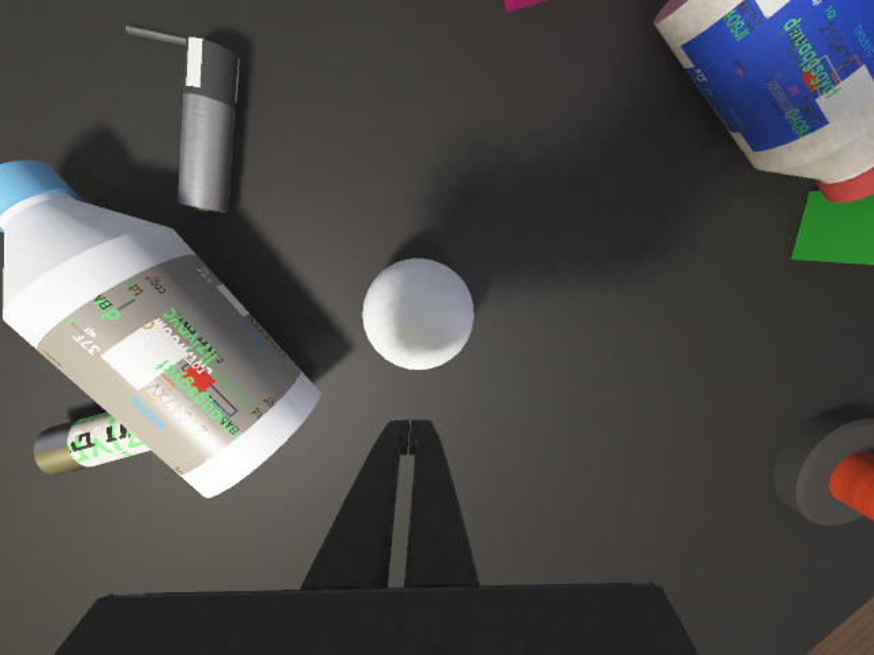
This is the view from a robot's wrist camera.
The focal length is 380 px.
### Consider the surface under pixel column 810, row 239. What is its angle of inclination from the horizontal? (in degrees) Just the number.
90

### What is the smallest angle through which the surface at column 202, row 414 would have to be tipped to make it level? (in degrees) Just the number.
13

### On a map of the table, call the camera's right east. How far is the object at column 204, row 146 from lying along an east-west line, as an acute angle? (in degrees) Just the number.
79

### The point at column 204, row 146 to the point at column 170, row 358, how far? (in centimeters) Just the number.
10

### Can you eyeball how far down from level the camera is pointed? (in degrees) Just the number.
74

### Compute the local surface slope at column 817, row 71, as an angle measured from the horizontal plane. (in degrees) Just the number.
38

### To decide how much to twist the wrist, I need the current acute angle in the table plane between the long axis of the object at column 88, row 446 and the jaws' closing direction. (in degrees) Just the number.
12

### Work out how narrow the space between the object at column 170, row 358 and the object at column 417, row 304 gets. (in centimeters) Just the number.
4

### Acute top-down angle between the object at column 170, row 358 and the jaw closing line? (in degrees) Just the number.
56

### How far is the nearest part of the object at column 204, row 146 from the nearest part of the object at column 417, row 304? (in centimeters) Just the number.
8

